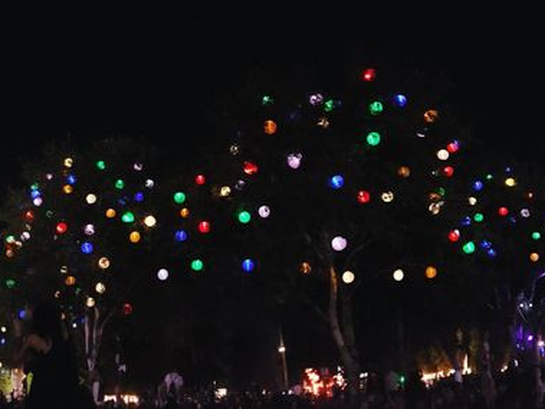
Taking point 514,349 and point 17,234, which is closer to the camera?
point 17,234

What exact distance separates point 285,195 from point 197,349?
2124cm

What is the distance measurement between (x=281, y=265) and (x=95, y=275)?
7.31m

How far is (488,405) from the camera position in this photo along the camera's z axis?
14735mm

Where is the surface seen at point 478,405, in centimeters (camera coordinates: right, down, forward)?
(430, 419, 1523)

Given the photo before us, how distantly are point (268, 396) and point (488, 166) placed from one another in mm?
18133

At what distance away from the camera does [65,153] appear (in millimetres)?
29577

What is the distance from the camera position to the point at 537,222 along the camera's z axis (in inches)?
1330

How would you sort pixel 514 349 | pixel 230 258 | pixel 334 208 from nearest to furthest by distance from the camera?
1. pixel 334 208
2. pixel 230 258
3. pixel 514 349

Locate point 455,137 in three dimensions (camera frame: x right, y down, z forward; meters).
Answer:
(6.15, -2.25, 24.51)

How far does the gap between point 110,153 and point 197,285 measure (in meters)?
7.25

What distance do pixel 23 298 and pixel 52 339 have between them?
23878 mm

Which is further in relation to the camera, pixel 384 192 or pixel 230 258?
pixel 230 258

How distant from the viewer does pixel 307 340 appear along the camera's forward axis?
50.5 m

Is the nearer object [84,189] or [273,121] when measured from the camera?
[273,121]

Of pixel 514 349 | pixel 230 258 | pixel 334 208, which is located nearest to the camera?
pixel 334 208

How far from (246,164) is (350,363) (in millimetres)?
7252

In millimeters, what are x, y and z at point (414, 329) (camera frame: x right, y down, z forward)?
(9059, 7913, 46373)

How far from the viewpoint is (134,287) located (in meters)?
32.4

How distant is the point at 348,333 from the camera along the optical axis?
2493cm

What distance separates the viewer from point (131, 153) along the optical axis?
1175 inches

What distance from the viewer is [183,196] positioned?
83.2 feet

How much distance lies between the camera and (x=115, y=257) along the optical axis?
2901cm
